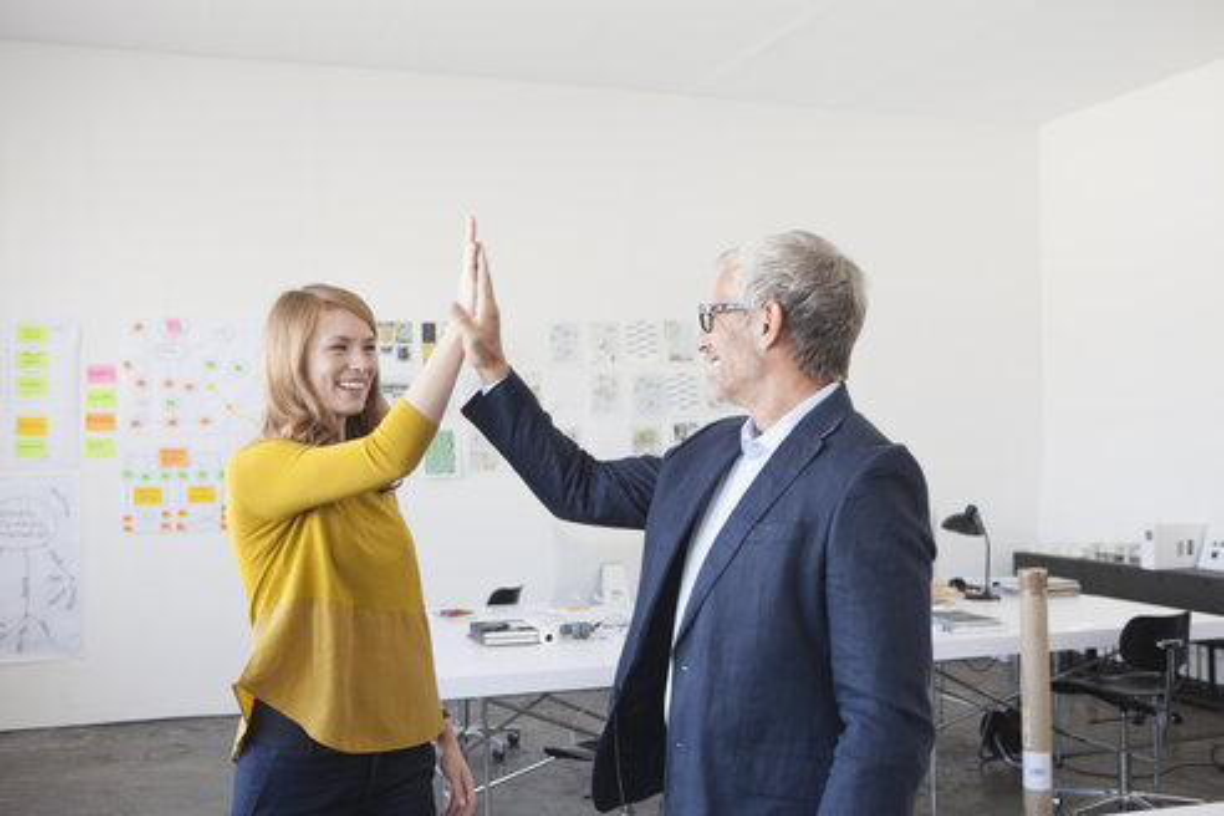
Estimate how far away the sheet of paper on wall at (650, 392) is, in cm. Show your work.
Endpoints: (649, 372), (649, 417)
Physical size ≈ 27.5 cm
Size in pixels = 417 − 372 = 45 px
Focal length ≈ 1090 px
Distance = focal length × physical size ÷ size in pixels = 1090 × 27.5 ÷ 45 = 666.1 cm
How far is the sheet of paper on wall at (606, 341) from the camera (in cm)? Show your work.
Endpoints: (606, 322), (606, 365)
Physical size ≈ 26.2 cm
Size in pixels = 365 − 322 = 43 px
Distance = focal length × physical size ÷ size in pixels = 1090 × 26.2 ÷ 43 = 664.1 cm
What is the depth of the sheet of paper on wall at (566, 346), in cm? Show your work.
Endpoints: (564, 322), (564, 364)
Physical size ≈ 25.0 cm
Size in pixels = 364 − 322 = 42 px
Distance = focal length × physical size ÷ size in pixels = 1090 × 25.0 ÷ 42 = 648.8 cm
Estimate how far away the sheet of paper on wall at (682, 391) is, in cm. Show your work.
Endpoints: (684, 368), (684, 414)
Physical size ≈ 28.1 cm
Size in pixels = 414 − 368 = 46 px
Distance = focal length × physical size ÷ size in pixels = 1090 × 28.1 ÷ 46 = 665.8 cm
